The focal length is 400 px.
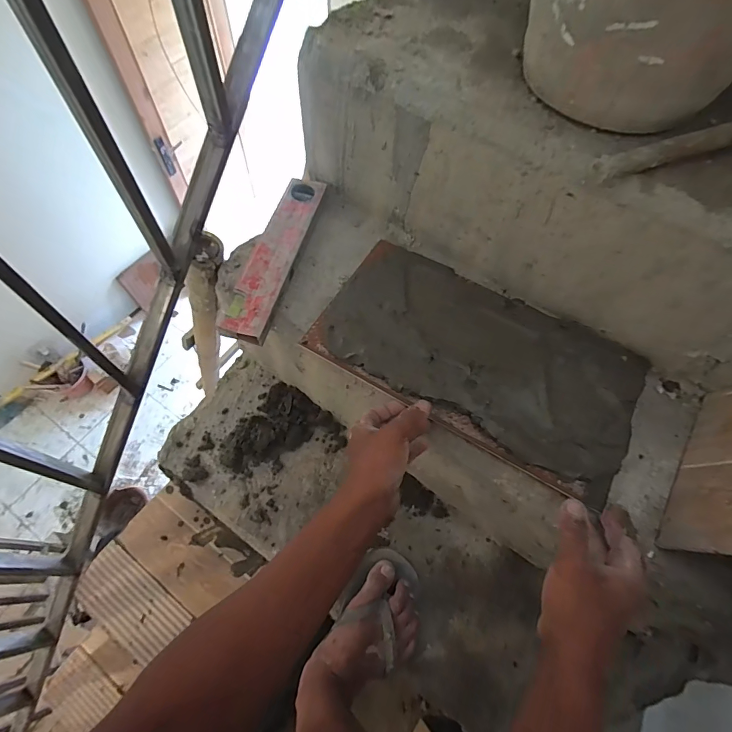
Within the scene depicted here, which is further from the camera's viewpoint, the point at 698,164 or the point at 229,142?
the point at 229,142

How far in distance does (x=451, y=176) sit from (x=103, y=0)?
8.265 ft

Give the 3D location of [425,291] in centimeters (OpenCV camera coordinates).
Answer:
(8.1, -10.3, 55.1)

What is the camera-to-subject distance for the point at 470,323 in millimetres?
525

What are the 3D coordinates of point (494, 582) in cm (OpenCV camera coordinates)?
(19.6, 32.9, 61.0)

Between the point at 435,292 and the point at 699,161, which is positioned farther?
the point at 435,292

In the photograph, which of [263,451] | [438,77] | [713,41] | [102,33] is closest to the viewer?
[713,41]

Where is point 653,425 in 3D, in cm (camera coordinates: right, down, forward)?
(35.0, 7.3, 48.9)

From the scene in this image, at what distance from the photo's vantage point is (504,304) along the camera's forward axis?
53.9 centimetres

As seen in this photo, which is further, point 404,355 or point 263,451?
point 263,451

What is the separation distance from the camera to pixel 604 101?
377 millimetres

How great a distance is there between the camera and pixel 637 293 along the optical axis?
460mm

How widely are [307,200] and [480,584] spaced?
63.7cm

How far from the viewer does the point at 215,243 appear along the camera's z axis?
22.92 inches

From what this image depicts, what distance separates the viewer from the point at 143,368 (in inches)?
21.44

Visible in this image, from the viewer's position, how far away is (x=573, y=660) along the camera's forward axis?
310mm

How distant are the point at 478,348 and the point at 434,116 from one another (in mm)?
273

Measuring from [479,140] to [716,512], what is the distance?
0.45 m

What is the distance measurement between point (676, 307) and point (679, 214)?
0.11m

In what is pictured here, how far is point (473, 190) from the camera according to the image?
1.611 ft

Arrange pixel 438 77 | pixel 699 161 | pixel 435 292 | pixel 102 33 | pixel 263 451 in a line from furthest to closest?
1. pixel 102 33
2. pixel 263 451
3. pixel 435 292
4. pixel 438 77
5. pixel 699 161

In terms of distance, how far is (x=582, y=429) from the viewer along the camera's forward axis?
0.46m

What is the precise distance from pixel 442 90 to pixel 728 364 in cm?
44.7
